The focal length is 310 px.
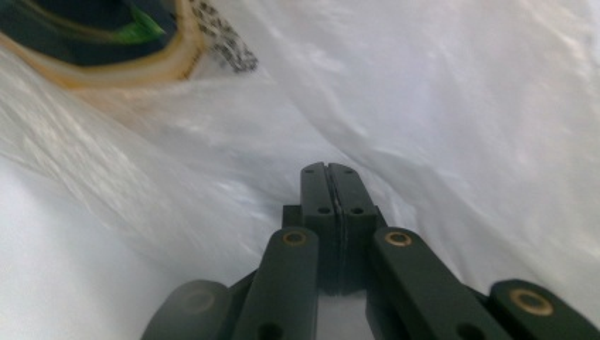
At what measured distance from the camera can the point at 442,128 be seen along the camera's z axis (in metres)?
0.143

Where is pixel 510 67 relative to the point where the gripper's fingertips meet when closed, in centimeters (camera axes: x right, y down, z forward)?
(8.9, -5.4, 2.9)

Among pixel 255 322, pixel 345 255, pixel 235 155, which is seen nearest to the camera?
pixel 255 322

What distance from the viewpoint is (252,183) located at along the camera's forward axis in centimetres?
13.7

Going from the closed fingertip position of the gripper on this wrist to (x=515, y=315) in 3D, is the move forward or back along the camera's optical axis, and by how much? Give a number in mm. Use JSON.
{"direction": "back", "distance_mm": 60}

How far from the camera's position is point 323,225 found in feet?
0.266

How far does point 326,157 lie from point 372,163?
22mm

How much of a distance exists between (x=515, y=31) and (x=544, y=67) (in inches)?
0.85

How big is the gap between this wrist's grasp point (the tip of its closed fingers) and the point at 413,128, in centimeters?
6.0

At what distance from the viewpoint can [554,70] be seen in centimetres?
14.4

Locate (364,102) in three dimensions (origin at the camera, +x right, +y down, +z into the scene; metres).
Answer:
(0.030, -0.031, 0.141)

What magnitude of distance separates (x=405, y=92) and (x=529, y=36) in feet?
0.222

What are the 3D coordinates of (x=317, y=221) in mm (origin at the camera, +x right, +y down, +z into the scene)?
(5, 14, 81)

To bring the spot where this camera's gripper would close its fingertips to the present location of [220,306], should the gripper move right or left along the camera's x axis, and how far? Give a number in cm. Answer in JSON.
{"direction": "left", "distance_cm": 2.3}

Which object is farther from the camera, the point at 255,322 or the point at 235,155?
the point at 235,155

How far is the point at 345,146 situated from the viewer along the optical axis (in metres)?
0.143

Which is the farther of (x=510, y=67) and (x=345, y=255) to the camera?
(x=510, y=67)

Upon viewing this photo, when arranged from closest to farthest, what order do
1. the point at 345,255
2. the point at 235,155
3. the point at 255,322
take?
the point at 255,322 → the point at 345,255 → the point at 235,155

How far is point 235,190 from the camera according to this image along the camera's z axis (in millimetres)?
137

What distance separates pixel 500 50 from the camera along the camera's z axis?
0.140m

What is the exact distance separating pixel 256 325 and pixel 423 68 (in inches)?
5.30

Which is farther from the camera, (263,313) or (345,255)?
(345,255)

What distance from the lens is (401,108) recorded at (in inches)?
5.61

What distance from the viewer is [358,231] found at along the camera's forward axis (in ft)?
0.264

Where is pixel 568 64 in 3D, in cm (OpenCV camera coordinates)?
(12.6, -4.9, 14.3)

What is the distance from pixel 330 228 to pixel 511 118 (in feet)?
0.364

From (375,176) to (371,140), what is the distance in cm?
1.7
